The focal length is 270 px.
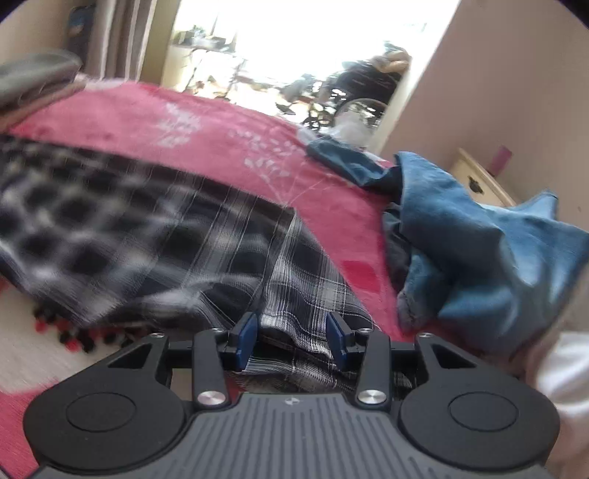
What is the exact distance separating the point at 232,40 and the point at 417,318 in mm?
1830

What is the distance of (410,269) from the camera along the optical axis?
281 mm

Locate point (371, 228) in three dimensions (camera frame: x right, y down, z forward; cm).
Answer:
(9.9, -3.4, 35.3)

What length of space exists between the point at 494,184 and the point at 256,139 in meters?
1.005

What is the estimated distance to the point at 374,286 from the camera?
280 millimetres

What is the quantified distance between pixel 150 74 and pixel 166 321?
1.796m

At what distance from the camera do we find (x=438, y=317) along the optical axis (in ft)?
0.833

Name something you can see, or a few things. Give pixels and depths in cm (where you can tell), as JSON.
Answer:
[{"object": "black-and-white plaid shirt", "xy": [147, 236]}, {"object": "red bed cover", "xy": [221, 140], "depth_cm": 36.5}, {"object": "pale sleeve", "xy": [563, 369]}, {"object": "cream nightstand", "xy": [479, 181], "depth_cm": 98.0}]

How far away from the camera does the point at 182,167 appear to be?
0.976ft

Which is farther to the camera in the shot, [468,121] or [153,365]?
[468,121]

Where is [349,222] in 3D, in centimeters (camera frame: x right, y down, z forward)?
(6.7, -4.0, 34.4)

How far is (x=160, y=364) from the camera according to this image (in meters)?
0.069

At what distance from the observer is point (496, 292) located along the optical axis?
0.223m

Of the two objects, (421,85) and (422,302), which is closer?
(422,302)

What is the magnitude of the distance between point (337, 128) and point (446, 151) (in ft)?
2.067

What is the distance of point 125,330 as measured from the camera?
135 millimetres

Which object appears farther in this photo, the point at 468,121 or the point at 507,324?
the point at 468,121

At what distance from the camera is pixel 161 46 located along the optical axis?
3.675 ft
